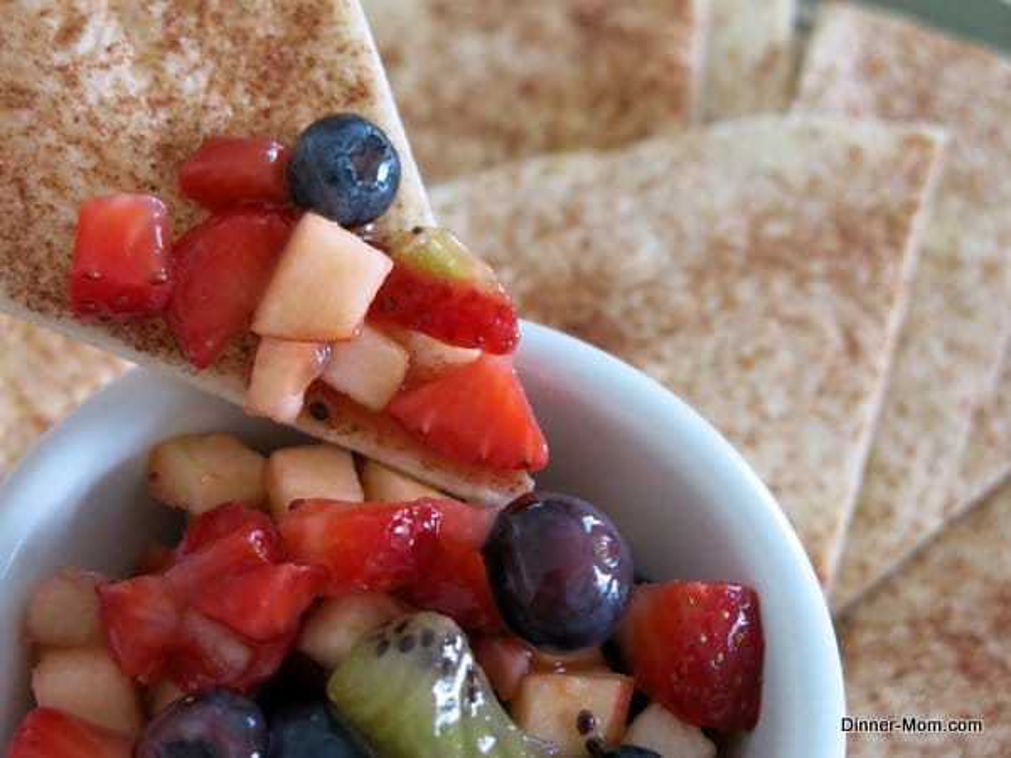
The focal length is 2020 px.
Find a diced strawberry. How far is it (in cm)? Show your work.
Pixel: (363, 543)
Opposite edges: (285, 538), (435, 548)
Size in pixels = √((435 - 285)² + (548 - 538)²) = 150 px
Real size ≈ 1.4 cm
Depth = focal length · real size / size in pixels = 2020 · 1.4 / 150 = 18.9 cm
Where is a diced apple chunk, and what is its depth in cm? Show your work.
Pixel: (320, 283)
Opposite edges: (273, 336), (361, 240)
Size in pixels = √((361 - 273)² + (336 - 240)²) = 130 px
Real size ≈ 1.2 cm
Depth = focal length · real size / size in pixels = 2020 · 1.2 / 130 = 18.6 cm
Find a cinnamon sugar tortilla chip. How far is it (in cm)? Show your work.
Pixel: (728, 280)
Opposite edges: (460, 179), (885, 361)
Size in pixels = √((885 - 460)² + (361 - 179)²) = 462 px
Real size ≈ 6.3 cm
Depth = focal length · real size / size in pixels = 2020 · 6.3 / 462 = 27.5 cm
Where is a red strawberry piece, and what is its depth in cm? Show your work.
Pixel: (476, 415)
Opposite edges: (398, 395), (543, 437)
Size in pixels = √((543 - 398)² + (437 - 395)²) = 151 px
Real size ≈ 1.5 cm
Depth = focal length · real size / size in pixels = 2020 · 1.5 / 151 = 20.1 cm
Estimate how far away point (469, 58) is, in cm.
30.8
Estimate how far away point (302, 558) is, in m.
0.187
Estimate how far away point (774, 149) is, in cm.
28.8
